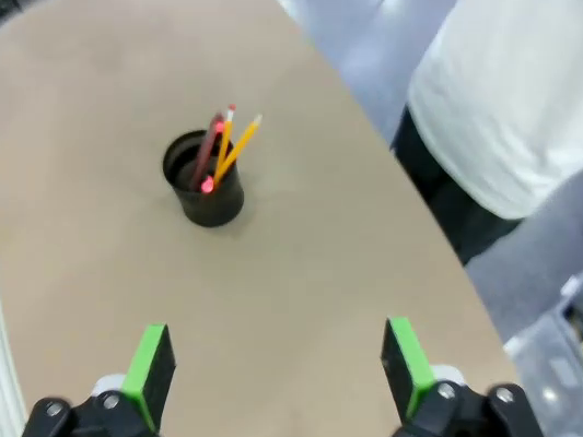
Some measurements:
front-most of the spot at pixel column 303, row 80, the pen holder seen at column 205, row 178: pen holder seen at column 205, row 178
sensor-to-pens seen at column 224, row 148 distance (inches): 16.5
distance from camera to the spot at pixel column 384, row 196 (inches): 20.4
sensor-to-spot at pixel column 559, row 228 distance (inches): 60.8
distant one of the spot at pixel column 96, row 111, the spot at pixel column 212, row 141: spot at pixel column 96, row 111
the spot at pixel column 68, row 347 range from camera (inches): 16.9
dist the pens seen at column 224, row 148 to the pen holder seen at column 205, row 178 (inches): 1.6
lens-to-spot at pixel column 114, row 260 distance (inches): 18.8
